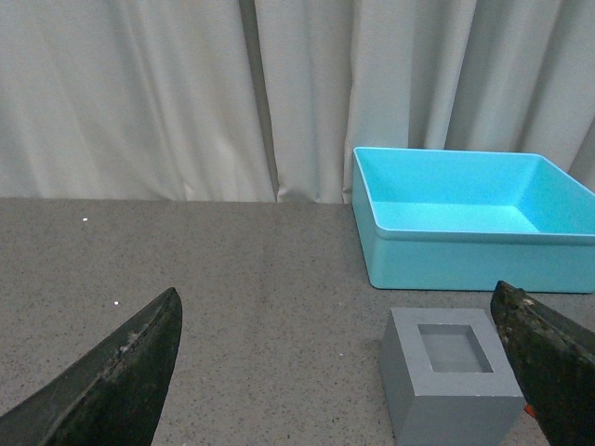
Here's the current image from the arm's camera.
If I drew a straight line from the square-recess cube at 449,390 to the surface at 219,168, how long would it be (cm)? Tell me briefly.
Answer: They're about 48.9 cm apart.
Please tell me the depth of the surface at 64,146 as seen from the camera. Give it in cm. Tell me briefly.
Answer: It's 60.3 cm away.
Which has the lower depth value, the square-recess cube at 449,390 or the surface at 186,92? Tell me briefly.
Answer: the square-recess cube at 449,390
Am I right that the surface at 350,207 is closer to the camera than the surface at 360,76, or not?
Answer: No.
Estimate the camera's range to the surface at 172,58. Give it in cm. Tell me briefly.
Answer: That's 53.1 cm.
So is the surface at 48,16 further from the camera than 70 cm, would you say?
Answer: No.
